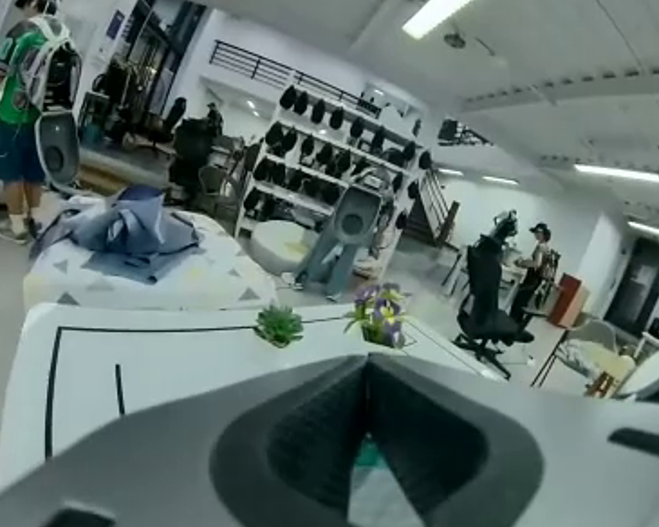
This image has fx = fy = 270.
Quick one: point <315, 204> or point <201, 278>, which is farther out from the camera?

point <315, 204>

Estimate the distance that separates point <315, 141> and point <528, 351>. (Unit: m) Leave out the unit.

3.45

How much is the distance from point <520, 96> to point <201, 278>? (Unit: m) Leave out the unit.

3.69

Which lies at a shorter distance from the camera: point <520, 96> or point <125, 363>?

point <125, 363>

how far is it point <315, 204> to point <322, 105>
(Unit: m) Leave out the unit.

1.12

